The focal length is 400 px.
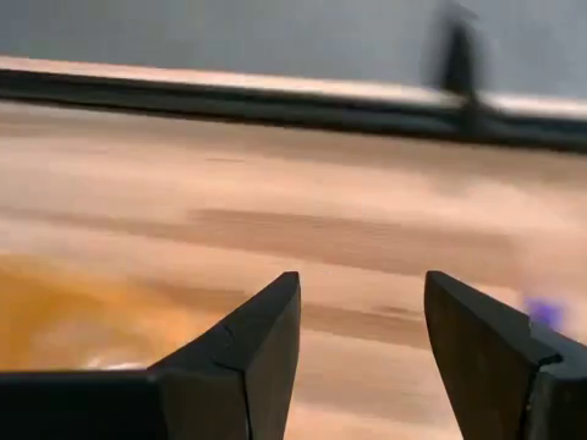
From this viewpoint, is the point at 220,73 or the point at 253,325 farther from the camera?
the point at 220,73

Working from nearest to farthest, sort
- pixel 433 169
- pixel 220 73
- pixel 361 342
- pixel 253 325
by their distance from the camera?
pixel 253 325, pixel 361 342, pixel 433 169, pixel 220 73

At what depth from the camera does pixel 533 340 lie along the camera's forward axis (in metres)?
0.063

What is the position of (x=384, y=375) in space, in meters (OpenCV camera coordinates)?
(0.056, 0.096, 0.238)

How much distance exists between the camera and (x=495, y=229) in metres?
0.251

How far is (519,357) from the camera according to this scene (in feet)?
0.193

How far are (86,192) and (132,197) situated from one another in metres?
0.040

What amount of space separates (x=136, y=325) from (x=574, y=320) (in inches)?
11.10

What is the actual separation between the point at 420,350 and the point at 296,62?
249mm

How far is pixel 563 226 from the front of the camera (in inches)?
9.56

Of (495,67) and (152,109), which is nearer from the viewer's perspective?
(495,67)

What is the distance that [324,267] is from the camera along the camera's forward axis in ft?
0.870

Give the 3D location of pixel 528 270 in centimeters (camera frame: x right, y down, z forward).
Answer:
(15.1, 3.3, 23.9)

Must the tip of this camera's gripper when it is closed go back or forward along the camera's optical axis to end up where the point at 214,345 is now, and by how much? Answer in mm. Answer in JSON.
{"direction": "back", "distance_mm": 43}

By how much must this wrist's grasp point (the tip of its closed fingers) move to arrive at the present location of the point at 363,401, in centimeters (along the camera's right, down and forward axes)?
(2.2, 9.2, 12.8)

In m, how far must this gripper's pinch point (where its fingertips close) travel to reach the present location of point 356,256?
0.157

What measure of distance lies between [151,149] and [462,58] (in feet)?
0.783

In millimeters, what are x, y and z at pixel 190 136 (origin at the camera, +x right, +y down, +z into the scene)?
(-80, -66, 317)

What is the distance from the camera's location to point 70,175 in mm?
326

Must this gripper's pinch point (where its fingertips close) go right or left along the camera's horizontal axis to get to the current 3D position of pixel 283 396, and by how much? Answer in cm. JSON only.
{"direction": "left", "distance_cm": 2.3}

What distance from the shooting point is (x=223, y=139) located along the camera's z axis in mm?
310

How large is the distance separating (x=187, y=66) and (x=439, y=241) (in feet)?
0.846

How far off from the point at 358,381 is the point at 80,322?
19.1 centimetres

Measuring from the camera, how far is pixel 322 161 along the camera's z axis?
0.289 meters

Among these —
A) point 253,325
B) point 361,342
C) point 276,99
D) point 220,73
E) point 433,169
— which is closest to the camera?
point 253,325

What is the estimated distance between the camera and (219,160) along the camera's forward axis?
1.001 feet

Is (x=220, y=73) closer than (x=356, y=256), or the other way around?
(x=356, y=256)
